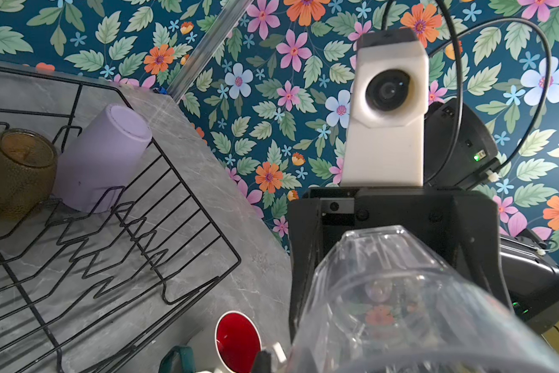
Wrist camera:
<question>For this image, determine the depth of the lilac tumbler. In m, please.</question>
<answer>0.355 metres.</answer>
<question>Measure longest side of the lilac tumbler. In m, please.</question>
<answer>0.147 metres.</answer>
